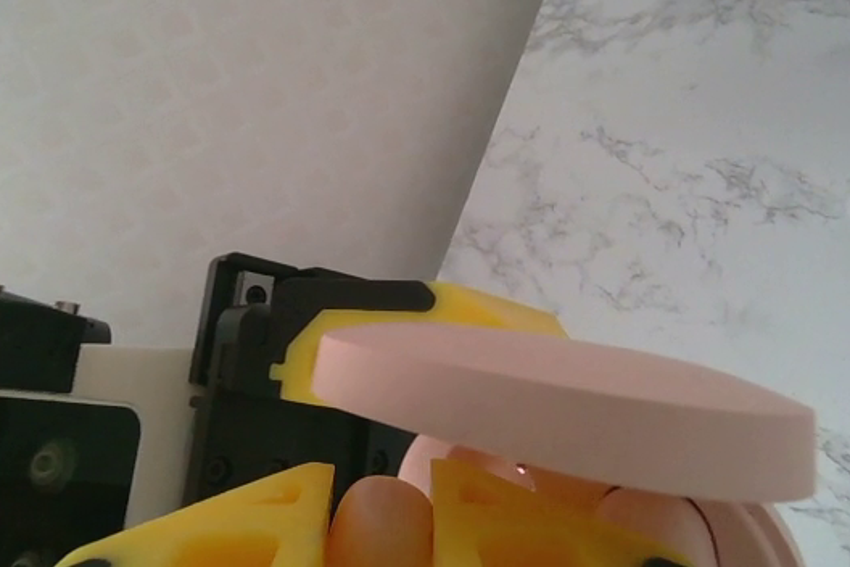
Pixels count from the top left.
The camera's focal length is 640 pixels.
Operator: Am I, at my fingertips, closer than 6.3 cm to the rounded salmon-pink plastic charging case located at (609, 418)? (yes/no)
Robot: Yes.
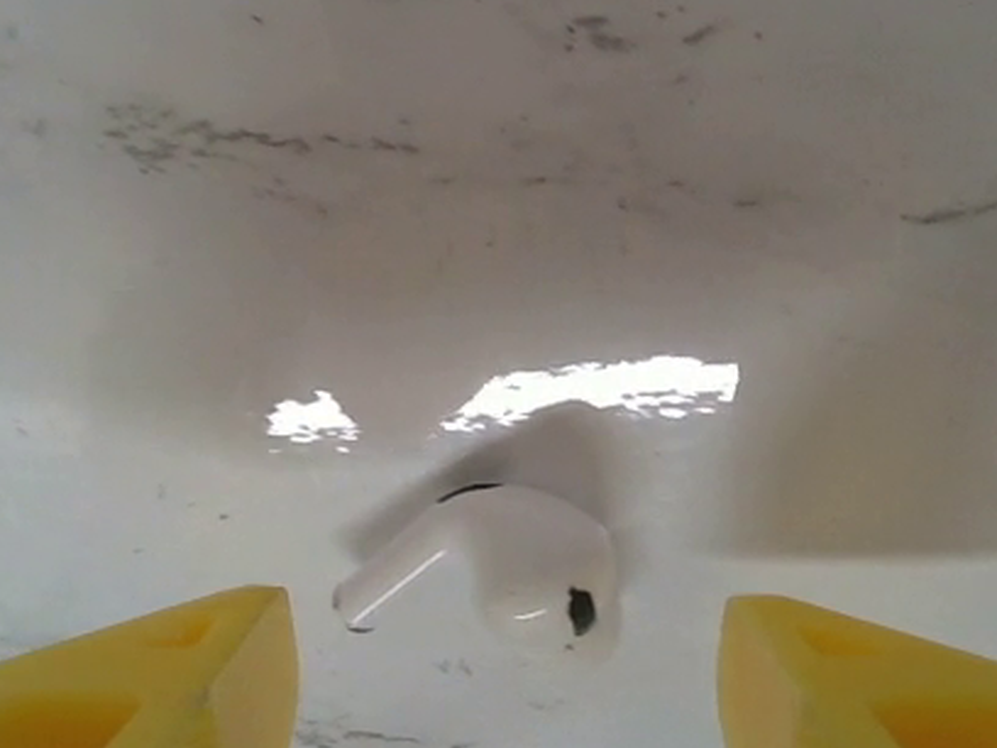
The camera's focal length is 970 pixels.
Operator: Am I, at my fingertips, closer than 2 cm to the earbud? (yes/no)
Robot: Yes.
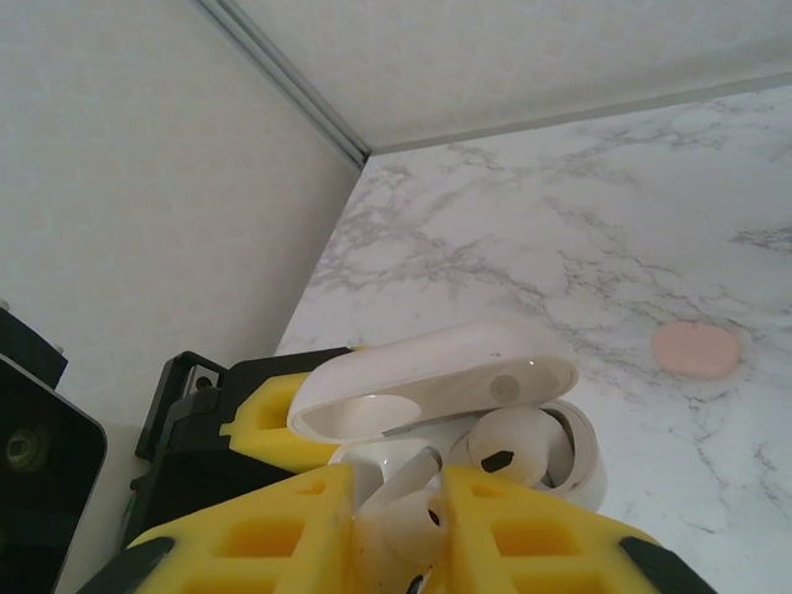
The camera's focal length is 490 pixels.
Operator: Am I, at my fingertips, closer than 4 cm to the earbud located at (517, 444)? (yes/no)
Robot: Yes.
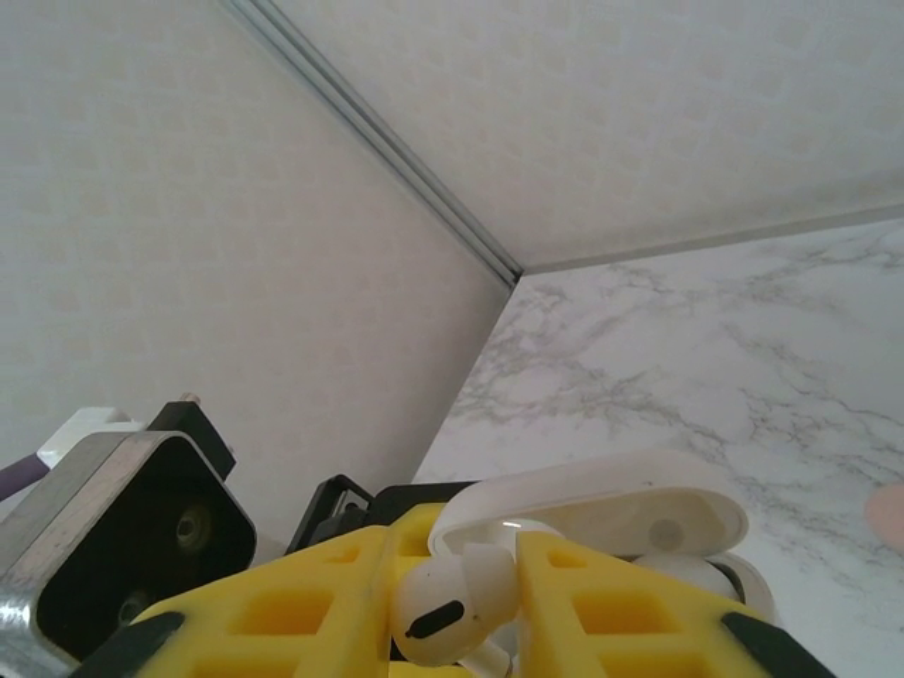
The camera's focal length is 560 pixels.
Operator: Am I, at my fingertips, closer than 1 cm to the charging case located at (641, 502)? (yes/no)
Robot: No.
